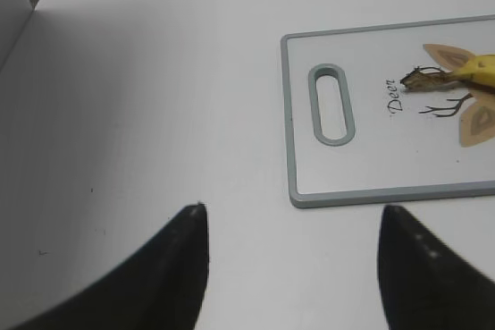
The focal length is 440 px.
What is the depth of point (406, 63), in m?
0.478
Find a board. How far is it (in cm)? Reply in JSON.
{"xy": [396, 152], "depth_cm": 40.4}
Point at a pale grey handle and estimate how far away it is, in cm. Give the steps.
Position in the image: (323, 70)
Edge pixels: (311, 107), (350, 102)
Size in the image = sqrt((350 - 311)^2 + (107 - 102)^2) = 39 px
Physical size: about 4.0 cm
Distance from the camera = focal length * physical size / size in the image = 440 * 4.0 / 39 = 45.1 cm
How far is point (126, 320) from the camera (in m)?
0.067
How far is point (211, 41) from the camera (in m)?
0.533
